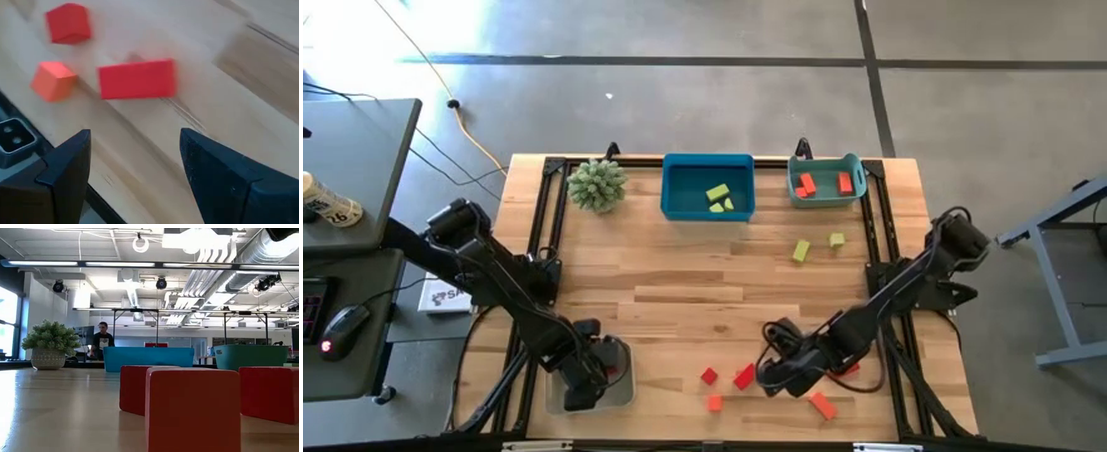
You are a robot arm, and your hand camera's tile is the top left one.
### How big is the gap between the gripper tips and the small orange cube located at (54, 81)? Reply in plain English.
Approximately 13.6cm.

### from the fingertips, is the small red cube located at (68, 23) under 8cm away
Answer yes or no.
no

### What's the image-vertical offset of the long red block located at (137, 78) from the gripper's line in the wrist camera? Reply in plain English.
Shift 0.7cm up to line up.

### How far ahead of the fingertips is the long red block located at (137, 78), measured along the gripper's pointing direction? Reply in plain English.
It's 8.0cm.

